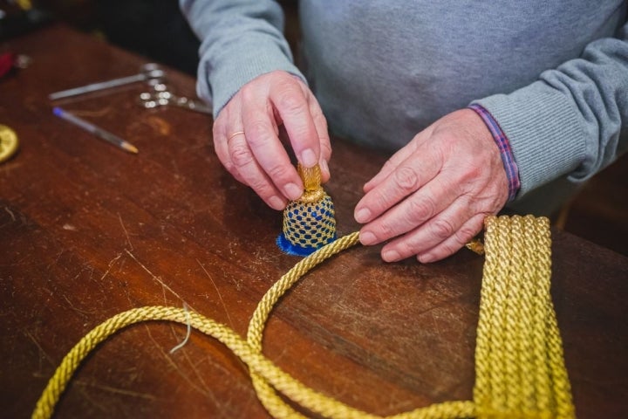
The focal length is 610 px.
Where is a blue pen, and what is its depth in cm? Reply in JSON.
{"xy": [95, 130], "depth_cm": 71.4}
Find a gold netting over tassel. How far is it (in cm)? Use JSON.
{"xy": [308, 217], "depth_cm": 53.0}
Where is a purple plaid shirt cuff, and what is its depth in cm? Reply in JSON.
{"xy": [502, 149], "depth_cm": 54.5}
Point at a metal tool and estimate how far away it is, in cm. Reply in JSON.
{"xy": [115, 82], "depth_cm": 81.5}
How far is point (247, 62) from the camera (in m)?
0.613
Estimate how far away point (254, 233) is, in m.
0.571
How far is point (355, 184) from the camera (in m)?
0.623
